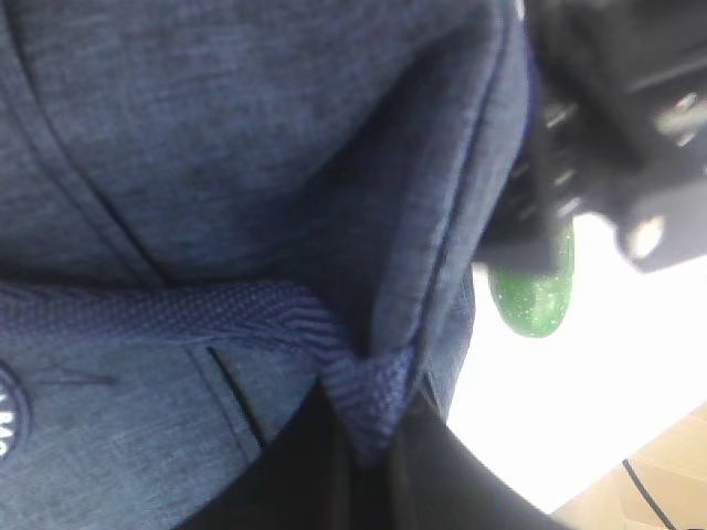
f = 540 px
Q1. Is the spot at (661, 328) out past 90 cm from the camera? Answer yes or no.
A1. No.

Q2. Is the spot at (506, 435) out past 50 cm from the camera? Answer yes or no.
A2. No.

Q3. Is the spot at (622, 299) out past 50 cm from the camera? Answer yes or no.
A3. No.

